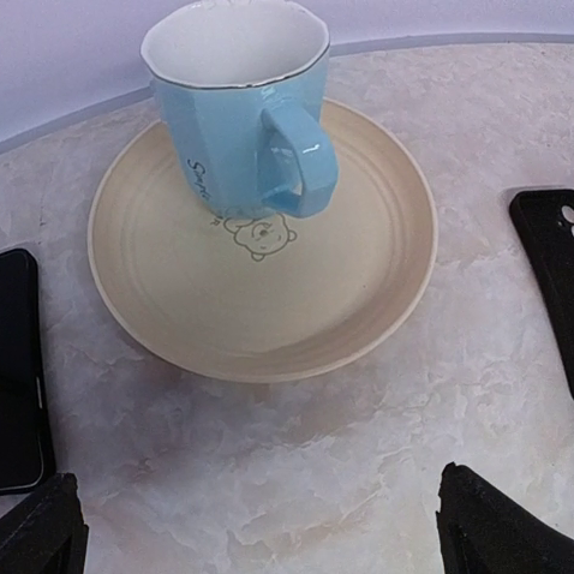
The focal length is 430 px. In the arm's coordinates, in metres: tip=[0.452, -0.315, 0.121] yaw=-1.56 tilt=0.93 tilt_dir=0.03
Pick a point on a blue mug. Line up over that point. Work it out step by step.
Blue mug: at (238, 66)
Spot straight below the gripper: (265, 493)
Offset right in the picture ≈ -0.007 m
Offset up in the picture ≈ 0.191 m
Picture right, in the arm's axes = (cos(yaw), sin(yaw)) = (cos(-1.56), sin(-1.56)) = (0.011, -1.000)
Picture up, in the arm's axes = (-sin(yaw), cos(yaw)) = (1.000, 0.011)
Move = offset right × picture right + offset up × picture up = -0.007 × (0.011, -1.000) + 0.191 × (1.000, 0.011) = (0.191, 0.009) m
Target = tip + move = (0.452, -0.315) + (0.191, 0.009) = (0.643, -0.306) m
Distance to move = √(0.191² + 0.009²) = 0.191 m
Lined up to begin with (within 0.02 m)? 0.191 ≥ 0.02, so no
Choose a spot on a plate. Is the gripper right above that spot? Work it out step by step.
Plate: at (279, 299)
Spot straight below the gripper: (265, 493)
Offset right in the picture ≈ 0.010 m
Offset up in the picture ≈ 0.102 m
Picture right, in the arm's axes = (cos(yaw), sin(yaw)) = (cos(-1.56), sin(-1.56)) = (0.011, -1.000)
Picture up, in the arm's axes = (-sin(yaw), cos(yaw)) = (1.000, 0.011)
Move = offset right × picture right + offset up × picture up = 0.010 × (0.011, -1.000) + 0.102 × (1.000, 0.011) = (0.102, -0.009) m
Target = tip + move = (0.452, -0.315) + (0.102, -0.009) = (0.554, -0.324) m
Distance to move = √(0.102² + (-0.009)²) = 0.102 m
Lined up (within 0.02 m)? 0.102 ≥ 0.02, so no
